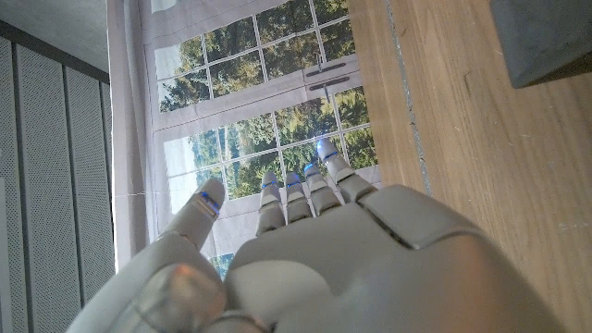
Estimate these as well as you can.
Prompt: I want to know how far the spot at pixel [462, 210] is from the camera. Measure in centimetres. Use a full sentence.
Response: Along the camera's viewing axis, the spot at pixel [462, 210] is 27 centimeters out.

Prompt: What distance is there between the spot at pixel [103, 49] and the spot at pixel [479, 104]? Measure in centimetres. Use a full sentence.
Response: The real-world distance between the spot at pixel [103, 49] and the spot at pixel [479, 104] is approximately 179 centimeters.

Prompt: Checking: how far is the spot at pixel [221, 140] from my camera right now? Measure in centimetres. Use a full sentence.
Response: The camera sees the spot at pixel [221, 140] at a depth of 69 centimeters.

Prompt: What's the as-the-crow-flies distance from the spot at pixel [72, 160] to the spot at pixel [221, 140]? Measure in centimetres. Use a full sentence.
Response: The estimated distance from the spot at pixel [221, 140] to the spot at pixel [72, 160] is 106 centimeters.

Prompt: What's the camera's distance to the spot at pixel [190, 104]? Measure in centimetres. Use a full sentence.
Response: The spot at pixel [190, 104] is at a depth of 72 centimeters.

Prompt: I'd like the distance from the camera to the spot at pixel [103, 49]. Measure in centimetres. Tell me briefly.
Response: The depth of the spot at pixel [103, 49] is 125 centimeters.

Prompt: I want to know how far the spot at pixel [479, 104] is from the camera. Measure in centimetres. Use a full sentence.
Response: Measured from the camera, the spot at pixel [479, 104] is 21 centimeters away.

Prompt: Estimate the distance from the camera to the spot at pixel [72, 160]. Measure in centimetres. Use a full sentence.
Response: The camera is separated from the spot at pixel [72, 160] by 113 centimeters.

